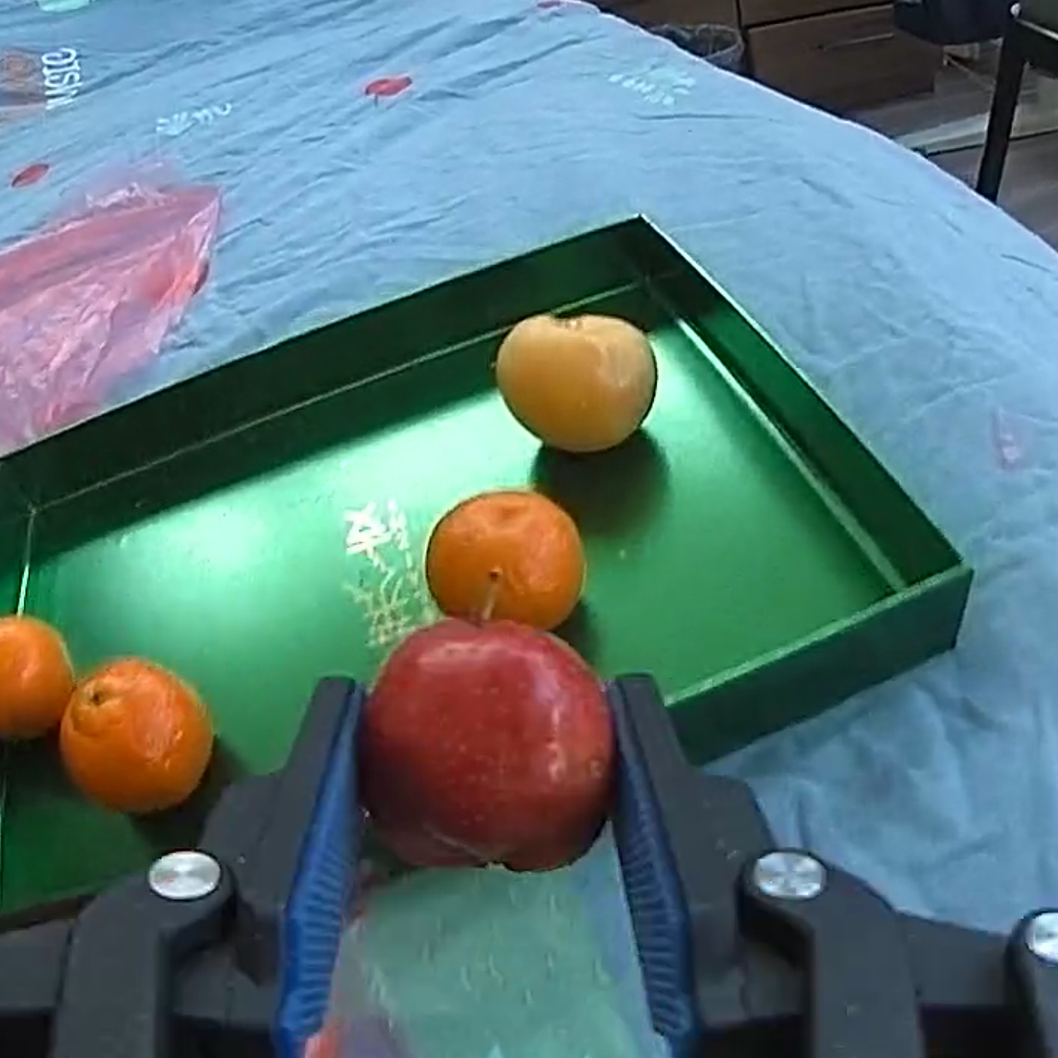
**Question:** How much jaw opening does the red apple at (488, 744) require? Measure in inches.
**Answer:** around 1.2in

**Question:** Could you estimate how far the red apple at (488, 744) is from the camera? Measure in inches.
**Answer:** around 4.0in

